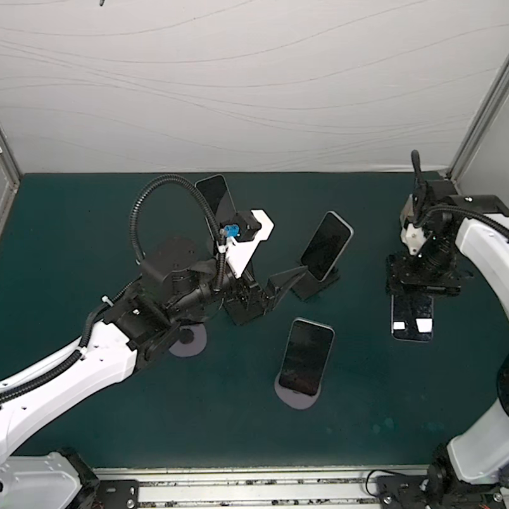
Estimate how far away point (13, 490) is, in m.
0.506
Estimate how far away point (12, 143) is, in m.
1.192
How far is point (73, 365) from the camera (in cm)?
49.6
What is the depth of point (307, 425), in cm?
84.4
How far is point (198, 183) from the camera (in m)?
1.017
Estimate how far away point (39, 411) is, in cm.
45.6
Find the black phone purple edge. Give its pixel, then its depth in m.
(330, 232), 0.940 m
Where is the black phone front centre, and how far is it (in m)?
(308, 358), 0.793 m
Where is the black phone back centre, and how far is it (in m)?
(213, 193), 1.020 m
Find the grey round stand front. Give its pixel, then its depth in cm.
(297, 399), 86.1 cm
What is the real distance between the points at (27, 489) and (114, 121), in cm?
81.9
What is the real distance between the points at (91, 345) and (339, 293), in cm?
64.2
